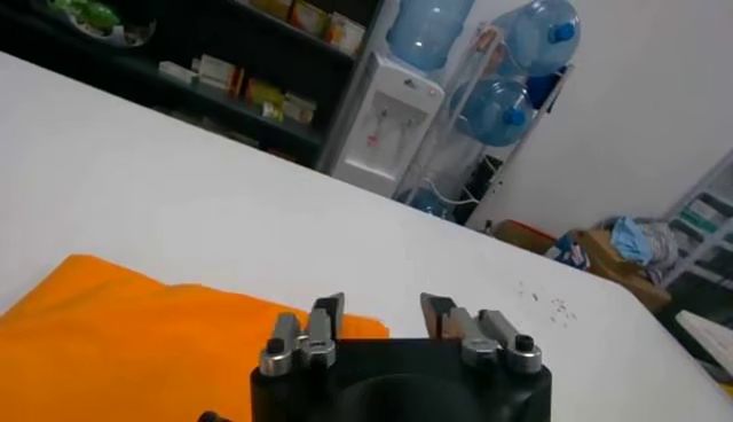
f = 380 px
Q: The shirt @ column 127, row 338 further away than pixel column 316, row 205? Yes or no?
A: no
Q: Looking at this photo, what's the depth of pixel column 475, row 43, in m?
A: about 1.585 meters
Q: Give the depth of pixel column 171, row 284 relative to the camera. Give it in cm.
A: about 29.1 centimeters
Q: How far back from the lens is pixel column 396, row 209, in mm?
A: about 624 millimeters
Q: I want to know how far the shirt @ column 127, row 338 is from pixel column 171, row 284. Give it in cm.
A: about 5.5 centimeters
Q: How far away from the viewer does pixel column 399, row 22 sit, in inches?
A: about 57.5 inches
